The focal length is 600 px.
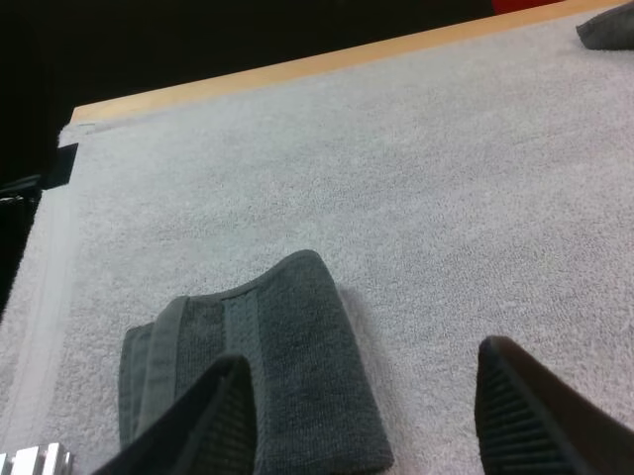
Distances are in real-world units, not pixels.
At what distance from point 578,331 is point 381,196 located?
0.463 ft

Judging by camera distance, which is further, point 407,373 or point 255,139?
point 255,139

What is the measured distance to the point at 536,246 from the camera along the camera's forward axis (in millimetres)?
330

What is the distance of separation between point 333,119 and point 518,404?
37.6 centimetres

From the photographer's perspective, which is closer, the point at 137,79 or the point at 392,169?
the point at 392,169

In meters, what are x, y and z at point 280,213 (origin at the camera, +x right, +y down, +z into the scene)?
(-0.031, -0.023, 0.383)

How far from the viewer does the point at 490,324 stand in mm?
296

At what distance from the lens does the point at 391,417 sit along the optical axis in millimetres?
269

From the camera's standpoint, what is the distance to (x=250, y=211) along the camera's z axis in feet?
1.283

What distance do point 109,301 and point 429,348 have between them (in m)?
0.191

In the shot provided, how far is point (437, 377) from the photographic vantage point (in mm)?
279

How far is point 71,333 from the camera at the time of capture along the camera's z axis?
13.64 inches

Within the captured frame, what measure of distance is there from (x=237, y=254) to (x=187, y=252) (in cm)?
3.4

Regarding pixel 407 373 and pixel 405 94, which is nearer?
pixel 407 373

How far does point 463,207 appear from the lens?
35.7cm

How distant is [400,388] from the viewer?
278mm

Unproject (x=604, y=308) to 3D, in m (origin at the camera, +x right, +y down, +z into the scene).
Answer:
(0.135, 0.029, 0.299)

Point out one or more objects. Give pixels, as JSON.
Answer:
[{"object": "folded towel", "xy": [268, 385]}]
